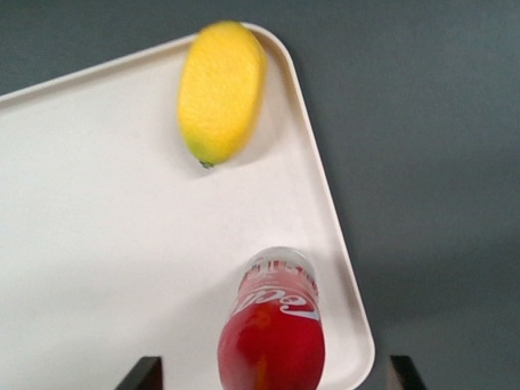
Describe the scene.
A cream-white tray with a raised rim sits on a dark grey surface. A yellow lemon-like fruit with a greenish tip lies near the tray's far corner, and a red Coca-Cola container lies nearer the camera. The dark tips of a gripper show at the bottom edge.
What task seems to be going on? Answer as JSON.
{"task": "apparently picking up the red Coca-Cola container from the tray"}
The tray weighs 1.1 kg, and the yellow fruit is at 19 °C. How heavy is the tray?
The tray weighs 1.1 kg.
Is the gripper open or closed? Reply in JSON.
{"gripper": "open"}
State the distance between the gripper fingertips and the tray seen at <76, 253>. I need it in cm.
21.2
